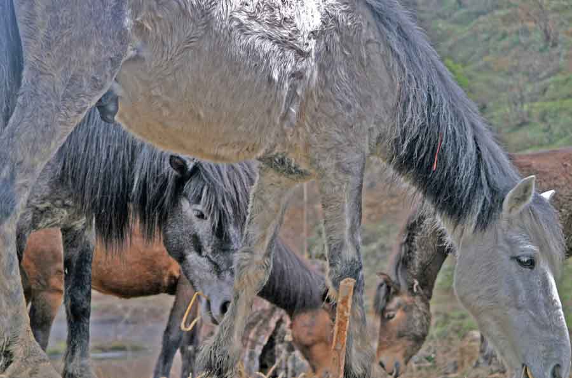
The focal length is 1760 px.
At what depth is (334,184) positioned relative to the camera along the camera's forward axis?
908cm

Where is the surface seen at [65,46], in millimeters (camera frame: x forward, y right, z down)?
(7676, -960, -622)

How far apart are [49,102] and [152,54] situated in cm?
73

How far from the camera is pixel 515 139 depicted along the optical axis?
2425 cm

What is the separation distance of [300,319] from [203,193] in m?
3.43

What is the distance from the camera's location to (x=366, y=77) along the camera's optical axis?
9211mm

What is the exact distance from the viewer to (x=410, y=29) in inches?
382

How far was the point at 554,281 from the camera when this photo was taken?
32.6ft

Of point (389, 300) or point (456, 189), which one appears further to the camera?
point (389, 300)

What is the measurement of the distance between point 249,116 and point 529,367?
2177mm

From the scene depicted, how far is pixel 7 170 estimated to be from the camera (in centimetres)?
741

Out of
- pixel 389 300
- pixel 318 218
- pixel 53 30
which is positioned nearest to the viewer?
pixel 53 30

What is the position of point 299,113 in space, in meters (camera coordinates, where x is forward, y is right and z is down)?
(9.04, 0.07, -0.39)

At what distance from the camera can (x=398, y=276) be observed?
1612 cm

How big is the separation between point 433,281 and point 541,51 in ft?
36.5

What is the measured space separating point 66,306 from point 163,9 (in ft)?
12.1

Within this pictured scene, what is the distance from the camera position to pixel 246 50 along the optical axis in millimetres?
8500

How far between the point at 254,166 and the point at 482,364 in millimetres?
6848

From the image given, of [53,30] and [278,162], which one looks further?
[278,162]

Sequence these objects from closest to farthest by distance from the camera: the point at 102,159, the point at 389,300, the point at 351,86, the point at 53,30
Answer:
the point at 53,30
the point at 351,86
the point at 102,159
the point at 389,300

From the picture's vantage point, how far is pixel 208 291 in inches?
483

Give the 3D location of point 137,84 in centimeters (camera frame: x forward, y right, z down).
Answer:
(822, -69, -49)

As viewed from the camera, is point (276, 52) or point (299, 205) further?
point (299, 205)
